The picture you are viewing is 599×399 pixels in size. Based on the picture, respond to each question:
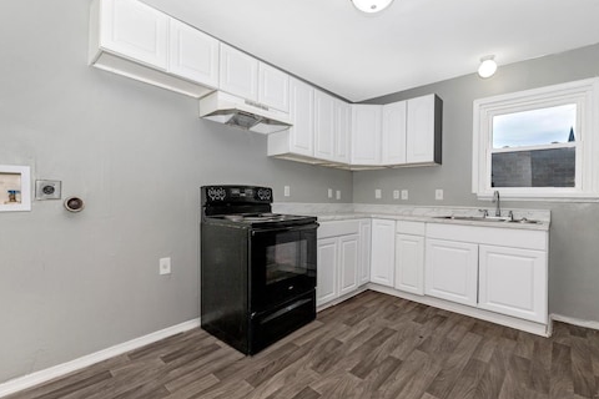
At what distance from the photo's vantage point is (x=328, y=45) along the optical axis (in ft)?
8.47

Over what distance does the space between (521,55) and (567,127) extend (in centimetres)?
80

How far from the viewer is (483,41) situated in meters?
2.51

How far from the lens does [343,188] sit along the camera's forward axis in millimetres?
4070

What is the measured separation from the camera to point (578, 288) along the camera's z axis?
8.59ft

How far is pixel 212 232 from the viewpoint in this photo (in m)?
2.28

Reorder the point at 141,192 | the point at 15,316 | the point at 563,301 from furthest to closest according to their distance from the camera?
1. the point at 563,301
2. the point at 141,192
3. the point at 15,316

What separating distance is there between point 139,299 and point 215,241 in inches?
26.1

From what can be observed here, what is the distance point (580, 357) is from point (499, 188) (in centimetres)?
155

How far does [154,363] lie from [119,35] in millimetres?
2070

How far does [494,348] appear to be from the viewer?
2.16m

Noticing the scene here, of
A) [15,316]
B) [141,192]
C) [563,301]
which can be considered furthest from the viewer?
[563,301]

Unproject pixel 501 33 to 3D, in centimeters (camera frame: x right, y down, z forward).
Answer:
(164, -136, 238)

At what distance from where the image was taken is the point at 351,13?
2.11 meters

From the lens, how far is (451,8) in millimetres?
2056

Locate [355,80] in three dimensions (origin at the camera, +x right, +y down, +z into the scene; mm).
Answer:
(636, -1376, 3343)

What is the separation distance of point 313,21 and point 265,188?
1.47 meters

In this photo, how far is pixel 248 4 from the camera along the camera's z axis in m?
2.02

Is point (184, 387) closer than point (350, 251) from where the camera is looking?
Yes

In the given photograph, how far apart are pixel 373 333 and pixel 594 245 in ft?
6.84

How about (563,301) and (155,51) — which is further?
(563,301)

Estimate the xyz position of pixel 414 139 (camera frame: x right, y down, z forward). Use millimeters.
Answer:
(1325, -698, 3357)

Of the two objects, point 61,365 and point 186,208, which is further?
point 186,208
